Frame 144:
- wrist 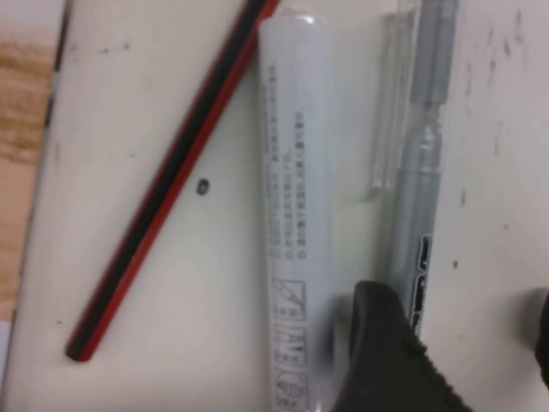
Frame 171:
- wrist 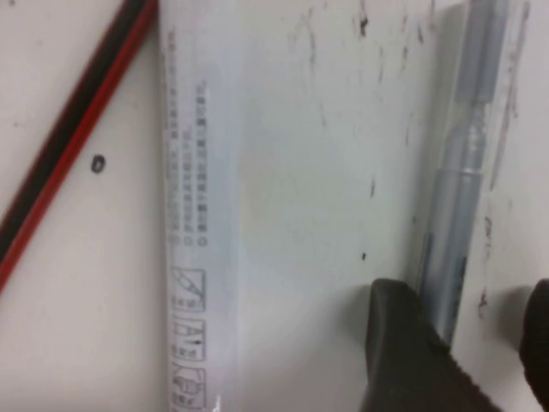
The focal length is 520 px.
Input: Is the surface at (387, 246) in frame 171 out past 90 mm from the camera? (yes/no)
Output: yes
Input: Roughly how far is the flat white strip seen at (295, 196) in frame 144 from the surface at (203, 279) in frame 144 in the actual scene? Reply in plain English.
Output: The distance of the flat white strip seen at (295, 196) in frame 144 from the surface at (203, 279) in frame 144 is about 33 mm.
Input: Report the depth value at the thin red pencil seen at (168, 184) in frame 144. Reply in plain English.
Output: The thin red pencil seen at (168, 184) in frame 144 has a depth from the camera of 124 mm.
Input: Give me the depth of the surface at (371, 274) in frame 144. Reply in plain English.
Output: The surface at (371, 274) in frame 144 appears at a camera distance of 122 mm.
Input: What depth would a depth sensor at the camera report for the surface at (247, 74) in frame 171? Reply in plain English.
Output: The camera's distance to the surface at (247, 74) in frame 171 comes out to 109 mm.
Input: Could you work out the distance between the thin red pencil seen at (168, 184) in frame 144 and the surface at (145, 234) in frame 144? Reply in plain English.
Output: Straight-line distance, the thin red pencil seen at (168, 184) in frame 144 to the surface at (145, 234) in frame 144: 14 mm.
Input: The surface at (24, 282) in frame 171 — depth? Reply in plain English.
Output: From where the picture was taken, the surface at (24, 282) in frame 171 is about 118 mm away.
